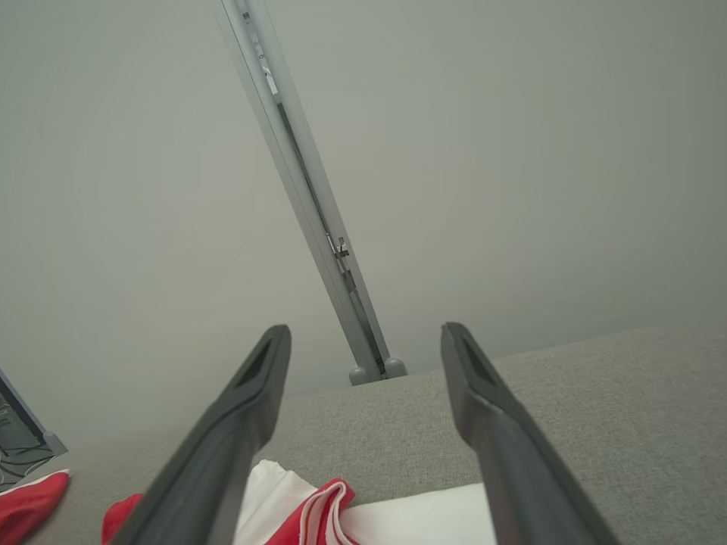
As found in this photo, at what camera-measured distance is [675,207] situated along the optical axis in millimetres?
541

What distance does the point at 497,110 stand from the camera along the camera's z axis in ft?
1.814

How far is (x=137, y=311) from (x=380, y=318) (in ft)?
1.702

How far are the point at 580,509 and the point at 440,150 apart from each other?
0.581 m

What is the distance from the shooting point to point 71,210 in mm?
730

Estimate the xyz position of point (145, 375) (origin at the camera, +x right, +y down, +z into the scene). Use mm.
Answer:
(-506, 238, 839)

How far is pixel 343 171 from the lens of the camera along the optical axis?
2.056 ft

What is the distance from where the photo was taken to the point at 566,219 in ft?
1.899

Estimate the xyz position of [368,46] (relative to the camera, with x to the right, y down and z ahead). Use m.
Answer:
(0.007, -0.325, 0.562)

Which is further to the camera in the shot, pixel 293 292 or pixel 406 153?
pixel 293 292

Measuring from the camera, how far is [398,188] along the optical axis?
2.025ft

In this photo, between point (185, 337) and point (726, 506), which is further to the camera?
point (185, 337)

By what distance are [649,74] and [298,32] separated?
19.14 inches

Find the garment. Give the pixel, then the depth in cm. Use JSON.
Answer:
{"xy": [323, 506], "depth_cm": 22.1}

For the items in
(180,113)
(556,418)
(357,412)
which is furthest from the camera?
(180,113)

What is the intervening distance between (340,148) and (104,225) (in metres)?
0.492

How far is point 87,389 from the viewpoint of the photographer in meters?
0.889

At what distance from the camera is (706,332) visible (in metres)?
0.334
